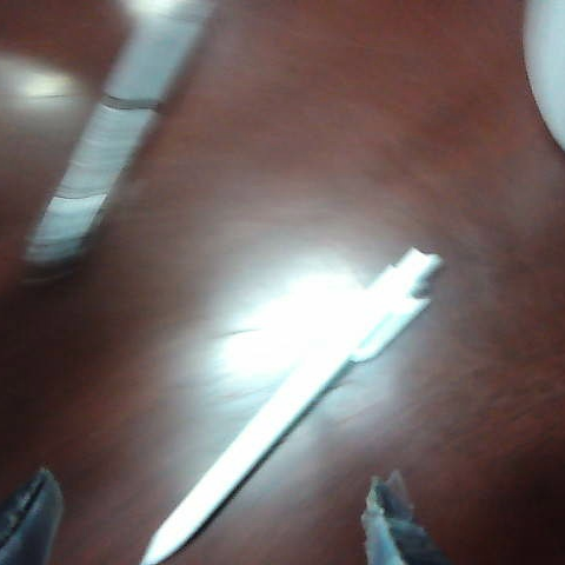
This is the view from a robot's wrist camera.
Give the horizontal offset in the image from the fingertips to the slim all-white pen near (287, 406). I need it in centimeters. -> right: 1.8
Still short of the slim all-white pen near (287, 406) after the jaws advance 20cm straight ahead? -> no
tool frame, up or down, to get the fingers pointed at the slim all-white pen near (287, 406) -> down
